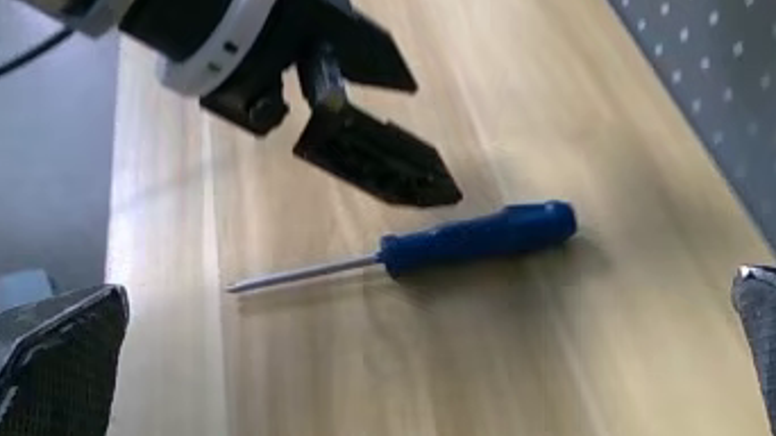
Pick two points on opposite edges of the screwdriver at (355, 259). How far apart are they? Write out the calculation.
Physical size ≈ 15.5 cm
Endpoints: (231, 284), (574, 218)
Size in pixels = √((574 - 231)² + (284 - 218)²) = 349 px
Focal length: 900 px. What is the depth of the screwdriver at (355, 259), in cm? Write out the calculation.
Depth = focal length × physical size / size in pixels = 900 × 15.5 / 349 = 40.0 cm
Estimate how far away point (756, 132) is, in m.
0.383
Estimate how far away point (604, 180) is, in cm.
42.9
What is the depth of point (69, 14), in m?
0.304
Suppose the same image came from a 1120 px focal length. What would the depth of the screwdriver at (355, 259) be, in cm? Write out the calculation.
Depth = focal length × physical size / size in pixels = 1120 × 15.5 / 349 = 49.7 cm
